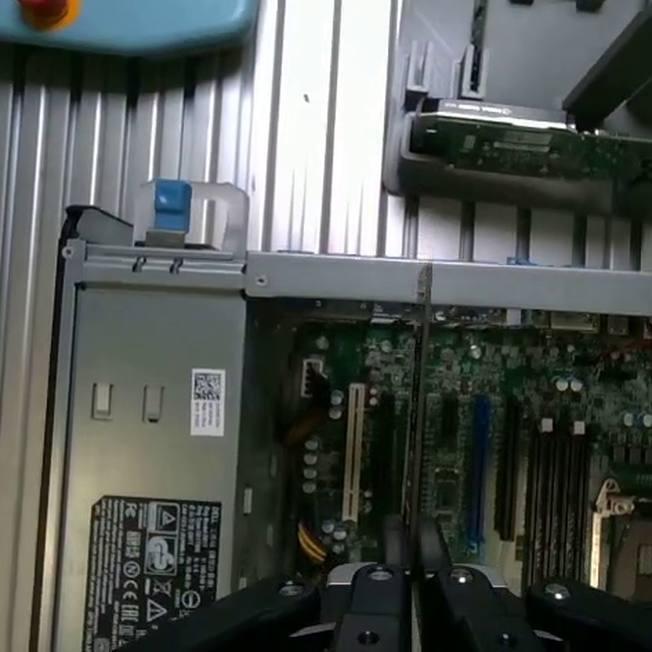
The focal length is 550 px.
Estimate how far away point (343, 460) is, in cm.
35.4
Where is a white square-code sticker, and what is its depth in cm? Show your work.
Position in the image: (207, 381)
Endpoints: (207, 369), (207, 435)
Size in pixels = 435 − 369 = 66 px
Actual size ≈ 2.6 cm
Distance = focal length × actual size ÷ size in pixels = 550 × 2.6 ÷ 66 = 21.7 cm
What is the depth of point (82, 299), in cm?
21.2
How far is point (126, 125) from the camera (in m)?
0.381
